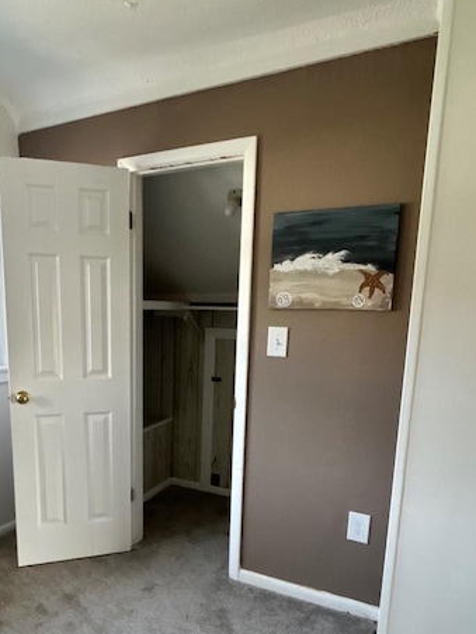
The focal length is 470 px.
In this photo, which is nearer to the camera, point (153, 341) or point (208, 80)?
point (208, 80)

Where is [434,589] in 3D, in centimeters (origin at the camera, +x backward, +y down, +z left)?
(-159, 97, -69)

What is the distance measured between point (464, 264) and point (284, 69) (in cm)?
117

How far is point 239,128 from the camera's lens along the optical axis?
7.50ft

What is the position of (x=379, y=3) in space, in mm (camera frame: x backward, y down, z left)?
(-2059, -1117, -495)

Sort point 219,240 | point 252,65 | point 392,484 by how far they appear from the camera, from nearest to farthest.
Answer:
point 392,484, point 252,65, point 219,240

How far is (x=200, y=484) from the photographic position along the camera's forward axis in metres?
3.40

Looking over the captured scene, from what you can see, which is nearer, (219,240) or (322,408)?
(322,408)

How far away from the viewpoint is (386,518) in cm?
198

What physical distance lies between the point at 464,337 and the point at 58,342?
1728mm

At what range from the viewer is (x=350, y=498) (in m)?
2.04

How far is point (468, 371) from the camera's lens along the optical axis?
5.26 feet

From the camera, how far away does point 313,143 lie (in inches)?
85.2

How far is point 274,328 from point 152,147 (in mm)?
1098

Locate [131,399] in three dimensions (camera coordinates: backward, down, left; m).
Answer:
(-2.43, 0.46, 0.58)

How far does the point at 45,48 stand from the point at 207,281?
165cm

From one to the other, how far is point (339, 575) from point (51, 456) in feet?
4.95

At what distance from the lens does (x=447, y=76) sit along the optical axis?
1.68 meters

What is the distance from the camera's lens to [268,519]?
217cm

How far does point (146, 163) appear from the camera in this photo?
245cm

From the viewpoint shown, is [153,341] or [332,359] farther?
[153,341]

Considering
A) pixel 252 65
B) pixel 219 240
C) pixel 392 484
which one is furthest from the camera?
pixel 219 240

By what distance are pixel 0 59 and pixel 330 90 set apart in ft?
5.01
